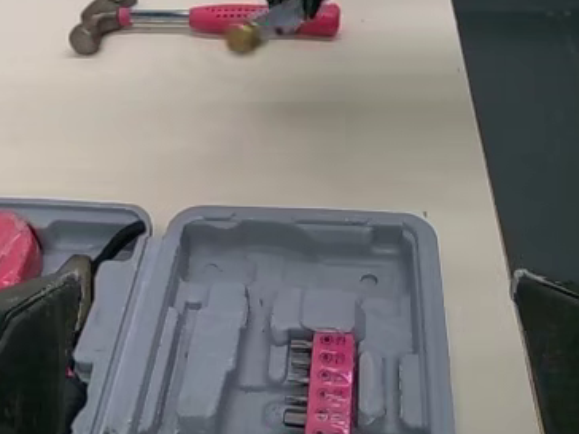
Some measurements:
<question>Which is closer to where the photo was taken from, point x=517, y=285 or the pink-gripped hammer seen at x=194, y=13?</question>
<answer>point x=517, y=285</answer>
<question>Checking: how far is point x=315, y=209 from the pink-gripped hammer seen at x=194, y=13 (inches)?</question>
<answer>roughly 7.9 in</answer>
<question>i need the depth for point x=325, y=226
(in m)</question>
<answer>roughly 0.282 m</answer>
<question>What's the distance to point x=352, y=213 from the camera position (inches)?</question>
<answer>roughly 11.2 in</answer>
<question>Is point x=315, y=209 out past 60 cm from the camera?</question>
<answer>no</answer>
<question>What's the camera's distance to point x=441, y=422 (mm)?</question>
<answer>roughly 223 mm</answer>
